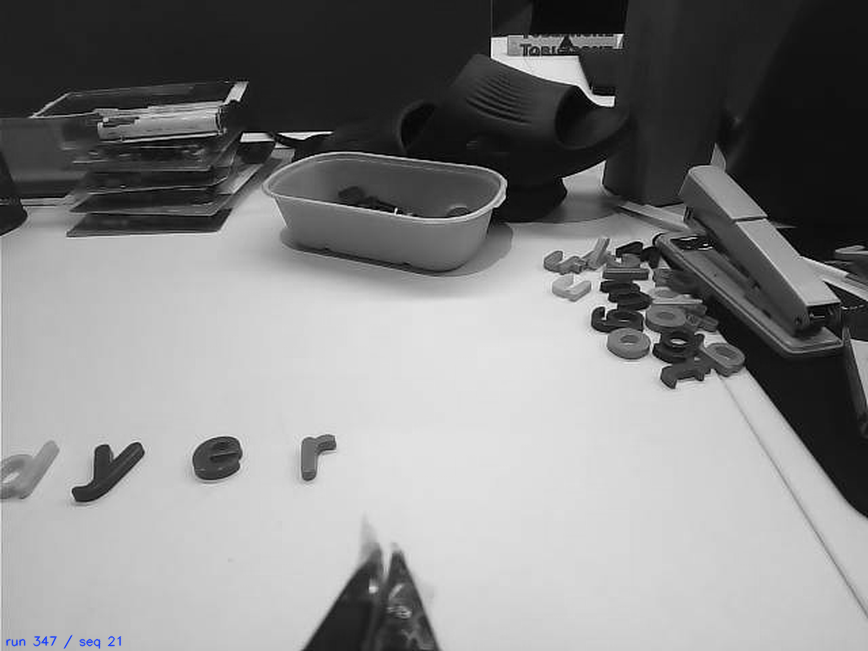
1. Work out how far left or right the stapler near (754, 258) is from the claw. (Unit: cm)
Probably 19.5 cm right.
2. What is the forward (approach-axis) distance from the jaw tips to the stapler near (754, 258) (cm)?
The stapler near (754, 258): 28.8 cm.
